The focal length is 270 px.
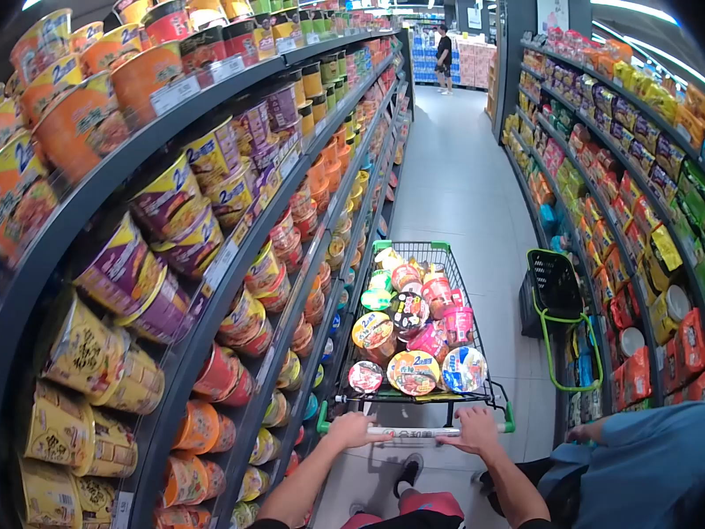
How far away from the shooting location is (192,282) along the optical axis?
0.471 m

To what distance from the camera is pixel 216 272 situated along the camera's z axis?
0.446m

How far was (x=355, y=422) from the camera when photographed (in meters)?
0.559

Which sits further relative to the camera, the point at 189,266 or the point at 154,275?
the point at 189,266

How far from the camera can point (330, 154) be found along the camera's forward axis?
3.197 feet

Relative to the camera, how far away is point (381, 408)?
4.696 feet

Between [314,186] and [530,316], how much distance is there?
4.755 ft

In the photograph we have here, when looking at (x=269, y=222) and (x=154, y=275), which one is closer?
(x=154, y=275)

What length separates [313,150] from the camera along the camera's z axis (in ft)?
2.442

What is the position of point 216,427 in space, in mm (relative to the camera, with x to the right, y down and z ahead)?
(-289, 344, 451)

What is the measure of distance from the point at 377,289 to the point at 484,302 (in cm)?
115.0

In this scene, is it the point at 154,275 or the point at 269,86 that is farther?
the point at 269,86

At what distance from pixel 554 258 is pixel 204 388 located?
2100 mm

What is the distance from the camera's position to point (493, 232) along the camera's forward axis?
2.256 meters

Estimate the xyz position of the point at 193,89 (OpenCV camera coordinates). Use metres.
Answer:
(-0.245, -0.280, 0.308)

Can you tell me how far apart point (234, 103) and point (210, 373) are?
68.7 centimetres

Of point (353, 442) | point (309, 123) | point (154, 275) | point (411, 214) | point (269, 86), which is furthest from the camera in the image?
point (411, 214)

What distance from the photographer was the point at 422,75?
13.911 ft

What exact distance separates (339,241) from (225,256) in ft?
2.371

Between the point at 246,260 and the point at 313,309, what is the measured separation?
0.464 metres

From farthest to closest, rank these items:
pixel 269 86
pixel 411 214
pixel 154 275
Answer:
pixel 411 214 → pixel 269 86 → pixel 154 275

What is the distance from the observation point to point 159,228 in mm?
356

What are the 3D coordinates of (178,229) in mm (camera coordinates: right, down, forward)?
(-280, -61, 373)
